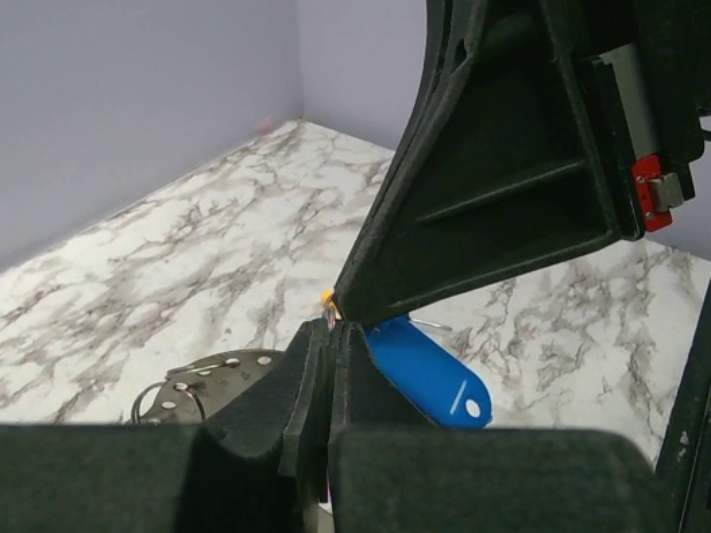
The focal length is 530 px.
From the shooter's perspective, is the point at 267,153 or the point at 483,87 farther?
the point at 267,153

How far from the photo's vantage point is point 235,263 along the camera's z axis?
65.6 cm

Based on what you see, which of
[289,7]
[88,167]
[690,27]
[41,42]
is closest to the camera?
[690,27]

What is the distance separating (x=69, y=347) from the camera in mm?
548

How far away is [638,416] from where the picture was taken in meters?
0.499

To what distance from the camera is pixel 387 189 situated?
0.164 metres

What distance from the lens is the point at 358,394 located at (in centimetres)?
9.0

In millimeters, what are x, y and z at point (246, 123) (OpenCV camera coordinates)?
(-185, -242, 896)

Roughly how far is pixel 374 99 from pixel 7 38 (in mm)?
530

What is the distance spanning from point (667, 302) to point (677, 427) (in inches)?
7.09

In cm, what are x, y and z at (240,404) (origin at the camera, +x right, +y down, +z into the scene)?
(-1.9, 2.3, 8.7)

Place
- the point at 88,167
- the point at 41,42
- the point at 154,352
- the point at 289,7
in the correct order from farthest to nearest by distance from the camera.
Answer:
the point at 289,7 > the point at 88,167 > the point at 41,42 > the point at 154,352

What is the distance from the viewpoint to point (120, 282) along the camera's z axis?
62.6cm

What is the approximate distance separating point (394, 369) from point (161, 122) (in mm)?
705

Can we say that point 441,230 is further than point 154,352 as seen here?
No

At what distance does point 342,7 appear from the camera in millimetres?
844

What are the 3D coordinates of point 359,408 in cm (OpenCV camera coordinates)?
(0.1, 2.3, 8.5)

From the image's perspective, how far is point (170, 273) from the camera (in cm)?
64.0

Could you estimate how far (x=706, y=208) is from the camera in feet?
2.248

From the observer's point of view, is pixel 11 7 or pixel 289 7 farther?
pixel 289 7

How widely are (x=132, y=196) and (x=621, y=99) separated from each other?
74.8 cm

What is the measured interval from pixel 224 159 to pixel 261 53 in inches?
7.29

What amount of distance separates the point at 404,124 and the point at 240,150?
277 millimetres
